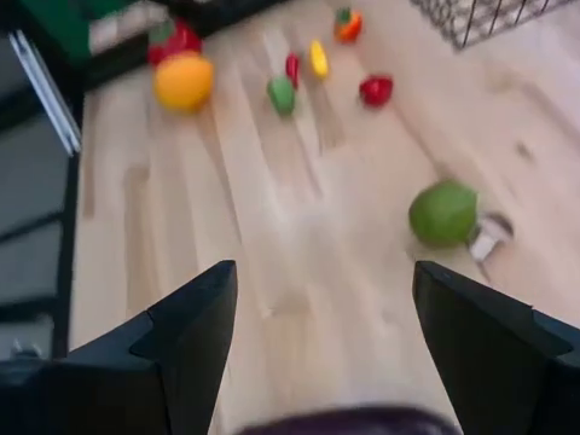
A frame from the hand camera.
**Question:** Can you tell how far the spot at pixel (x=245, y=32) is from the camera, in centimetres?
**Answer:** 54.0 centimetres

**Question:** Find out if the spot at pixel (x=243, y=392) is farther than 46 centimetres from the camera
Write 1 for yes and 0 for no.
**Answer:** 0

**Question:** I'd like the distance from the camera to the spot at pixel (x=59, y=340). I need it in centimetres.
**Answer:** 37.3 centimetres

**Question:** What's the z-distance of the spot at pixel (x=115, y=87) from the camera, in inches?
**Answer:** 22.4 inches

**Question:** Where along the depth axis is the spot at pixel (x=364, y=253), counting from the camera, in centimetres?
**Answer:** 32.5 centimetres

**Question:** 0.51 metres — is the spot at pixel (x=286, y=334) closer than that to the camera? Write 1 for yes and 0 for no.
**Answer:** 1

